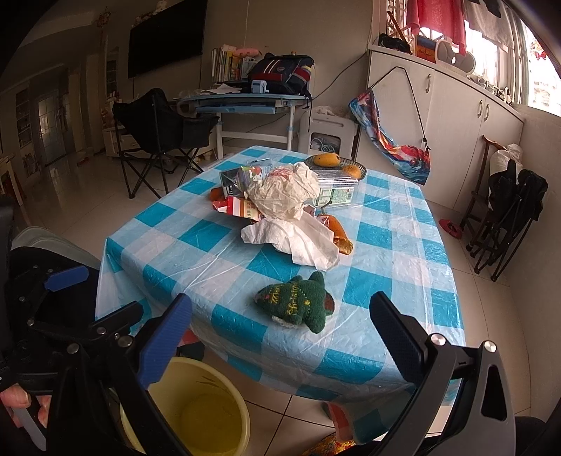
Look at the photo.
Q1. What's the camera-distance offset of the yellow bin at (196, 407) beyond the blue checked table at (210, 270)? Reply in plain English.
A1. Roughly 15 cm farther from the camera.

Q2. What's the length of the vector from the red-and-white wrapper at (238, 209) to the blue checked table at (210, 270)? Reply in plain English.
A2. Best guess: 8 cm.

Q3. what depth is the white tissue at (302, 239) at
Reply in plain English.
A3. The white tissue at (302, 239) sits about 25 cm away.

Q4. distance camera the point at (363, 64)
Reply in plain English.
A4. It's 103 cm away.

Q5. Say the depth of the red-and-white wrapper at (238, 209). Reply in plain English.
A5. Approximately 26 cm.

Q6. Please identify which of the green plush toy at (298, 303) and the point at (401, 362) is nearest the camera. Reply in plain English.
A6. It looks like the point at (401, 362) is nearer.

Q7. What's the distance from my viewpoint to the point at (133, 258)? Reply in plain English.
A7. 23 cm, roughly.

